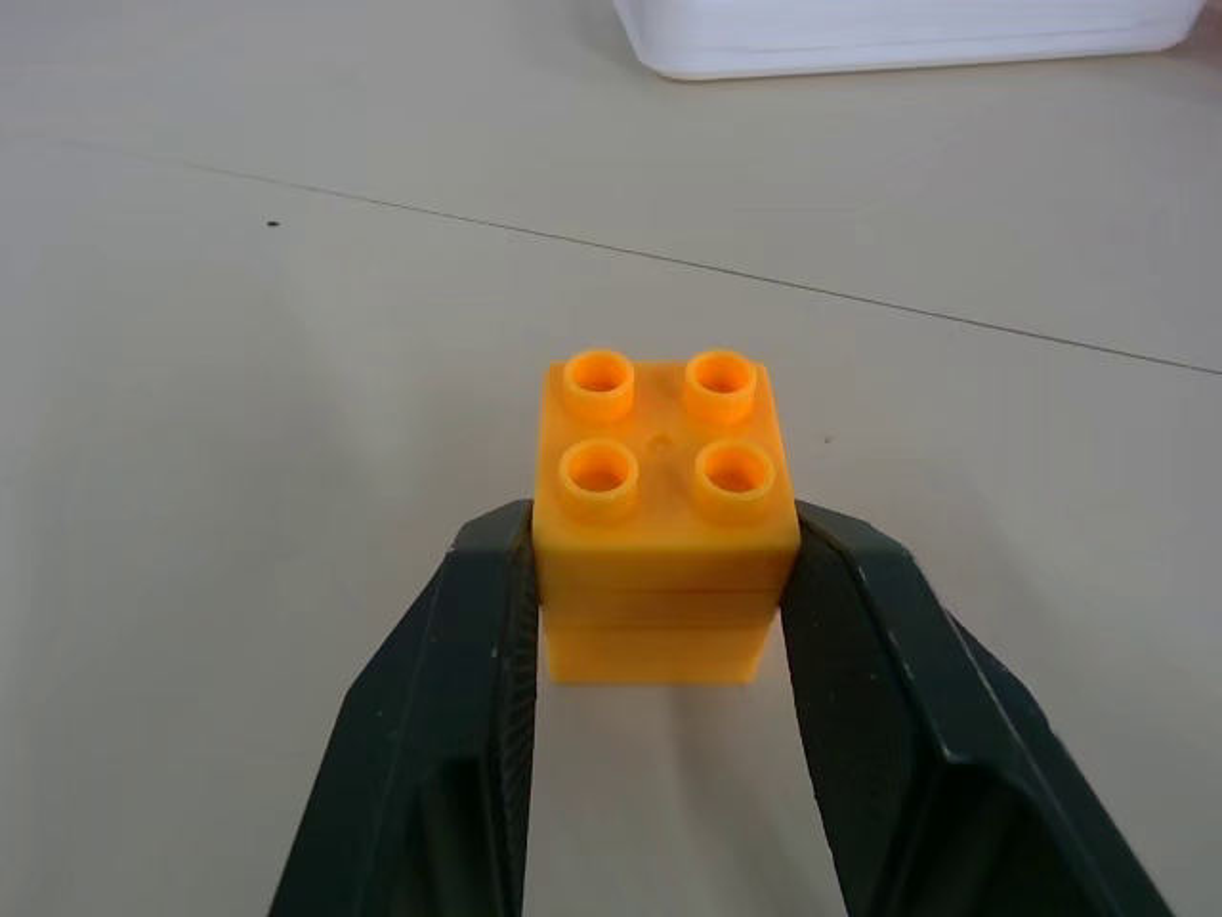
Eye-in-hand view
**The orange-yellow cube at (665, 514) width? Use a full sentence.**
Measured across, the orange-yellow cube at (665, 514) comes to 0.030 m.

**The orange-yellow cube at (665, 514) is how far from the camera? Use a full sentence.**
The range from the camera to the orange-yellow cube at (665, 514) is 0.087 m.

